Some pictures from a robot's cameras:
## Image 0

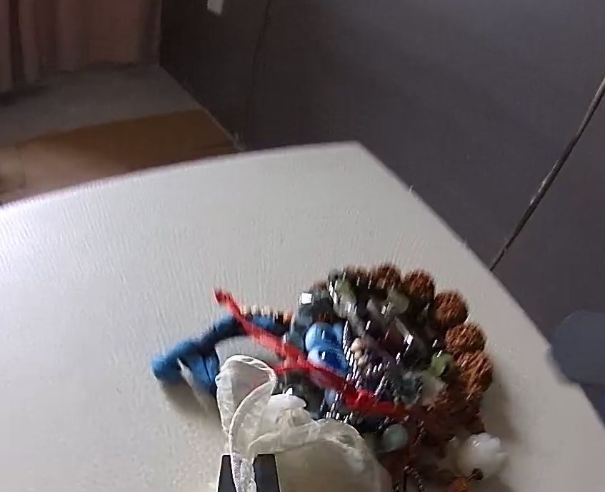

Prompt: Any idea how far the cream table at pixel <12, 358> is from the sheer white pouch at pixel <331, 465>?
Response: 0.123 meters

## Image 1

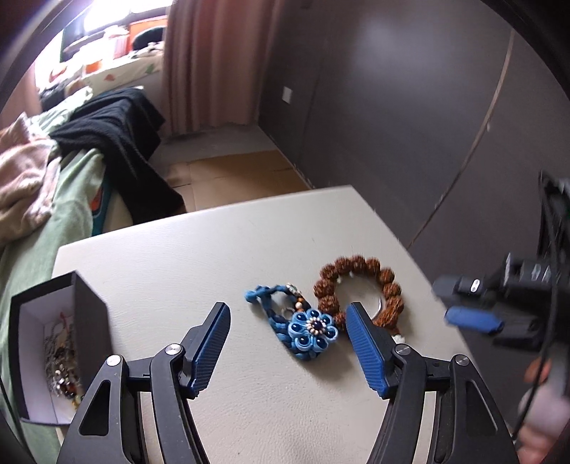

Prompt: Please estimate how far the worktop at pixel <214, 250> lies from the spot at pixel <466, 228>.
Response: 0.560 meters

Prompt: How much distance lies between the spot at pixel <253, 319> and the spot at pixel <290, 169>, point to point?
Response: 1.082 meters

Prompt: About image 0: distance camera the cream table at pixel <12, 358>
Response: 0.136 meters

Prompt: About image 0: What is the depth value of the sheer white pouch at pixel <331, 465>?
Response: 0.117 meters

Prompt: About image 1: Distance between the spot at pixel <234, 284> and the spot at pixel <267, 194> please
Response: 0.825 meters

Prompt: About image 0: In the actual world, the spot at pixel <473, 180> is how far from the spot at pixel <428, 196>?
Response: 0.093 meters

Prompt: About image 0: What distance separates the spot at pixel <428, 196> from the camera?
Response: 0.695 meters

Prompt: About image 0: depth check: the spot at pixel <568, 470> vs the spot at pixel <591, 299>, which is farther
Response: the spot at pixel <591, 299>

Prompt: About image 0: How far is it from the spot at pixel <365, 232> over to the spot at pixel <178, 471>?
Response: 0.160 meters

